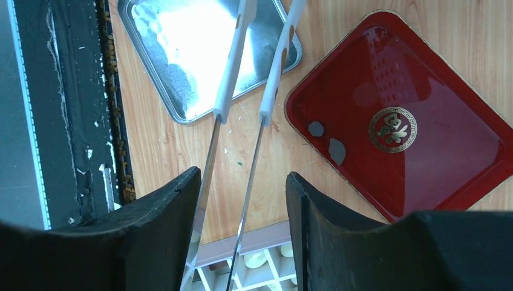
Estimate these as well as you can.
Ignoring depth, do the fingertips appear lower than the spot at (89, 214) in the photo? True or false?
False.
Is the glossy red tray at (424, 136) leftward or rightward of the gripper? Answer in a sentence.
In this image, the glossy red tray at (424, 136) sits on the gripper's right.
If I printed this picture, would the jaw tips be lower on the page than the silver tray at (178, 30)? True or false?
True.
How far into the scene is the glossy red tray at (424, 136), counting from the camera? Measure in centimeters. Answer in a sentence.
The z-distance from the camera to the glossy red tray at (424, 136) is 30.7 centimetres.
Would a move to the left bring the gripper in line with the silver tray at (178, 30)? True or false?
True.
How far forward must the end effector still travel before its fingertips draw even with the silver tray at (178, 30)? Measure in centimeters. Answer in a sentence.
The forward distance from the fingertips along the gripper's axis to the silver tray at (178, 30) is 24.2 centimetres.
